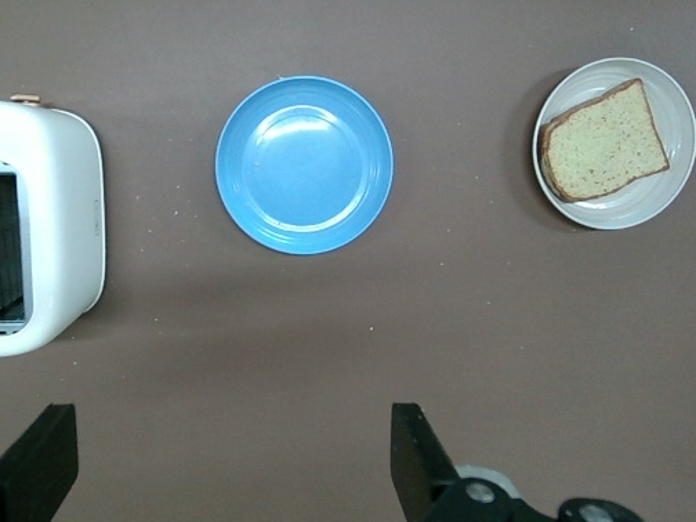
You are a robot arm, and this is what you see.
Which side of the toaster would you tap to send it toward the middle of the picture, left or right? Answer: Left.
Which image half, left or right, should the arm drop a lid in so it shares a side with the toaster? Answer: Left.
